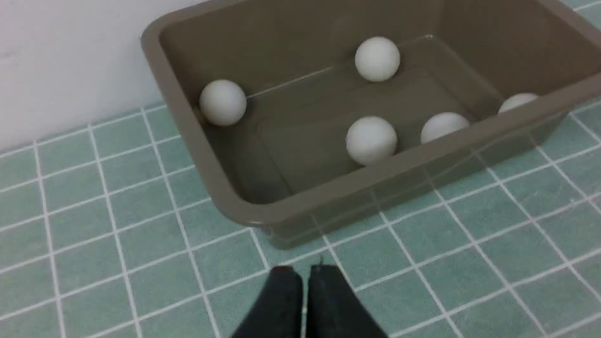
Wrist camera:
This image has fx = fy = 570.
**Question:** Is the distance from the camera to point (434, 45) smaller than the distance from the camera to point (69, 293)? Write 1 for yes and 0 for no.
**Answer:** 0

**Question:** What's the depth of point (57, 298) in this frame? Measure in inches. Round it. Tell me briefly.
**Answer:** 15 in, roughly.

**Question:** how far away is point (122, 186) from the camera in this shot
Measure in inches. Round it. Tell me briefly.
**Answer:** 18 in or so.

**Question:** distance from camera to point (345, 235)? Measure in inches. Round it. Tell me briefly.
**Answer:** Depth: 16 in.

**Question:** What is the depth value of point (88, 5)? Measure in inches. Round it. Tell me briefly.
**Answer:** It's roughly 16 in from the lens.

